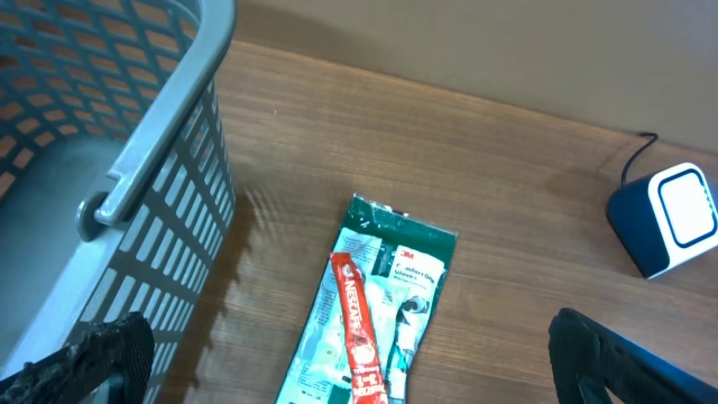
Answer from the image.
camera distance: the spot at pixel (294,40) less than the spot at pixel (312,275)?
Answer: No
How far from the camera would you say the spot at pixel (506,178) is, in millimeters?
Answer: About 502 mm
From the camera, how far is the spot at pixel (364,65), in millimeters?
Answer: About 547 mm
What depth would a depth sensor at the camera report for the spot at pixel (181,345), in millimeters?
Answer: About 380 mm
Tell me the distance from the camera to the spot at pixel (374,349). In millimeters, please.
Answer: About 355 mm
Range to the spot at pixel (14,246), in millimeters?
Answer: About 388 mm
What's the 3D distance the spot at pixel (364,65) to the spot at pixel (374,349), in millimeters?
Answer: About 399 mm
